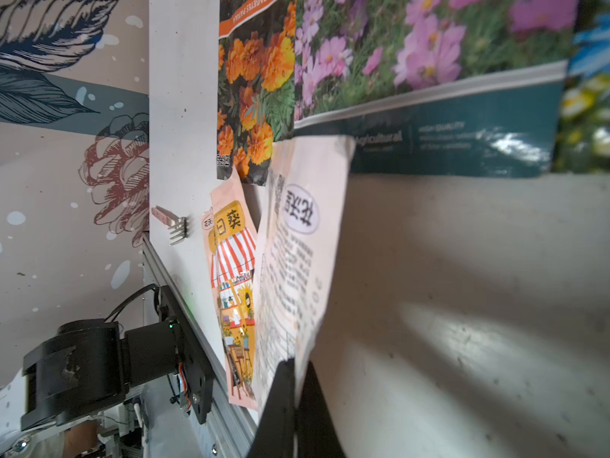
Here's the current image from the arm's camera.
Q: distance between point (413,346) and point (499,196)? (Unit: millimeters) approximately 60 mm
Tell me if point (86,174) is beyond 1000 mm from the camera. no
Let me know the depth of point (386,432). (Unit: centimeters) approximately 11.6 cm
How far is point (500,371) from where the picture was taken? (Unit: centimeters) approximately 8.4 cm
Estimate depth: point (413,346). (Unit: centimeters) approximately 10.4 cm
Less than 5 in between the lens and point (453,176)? yes
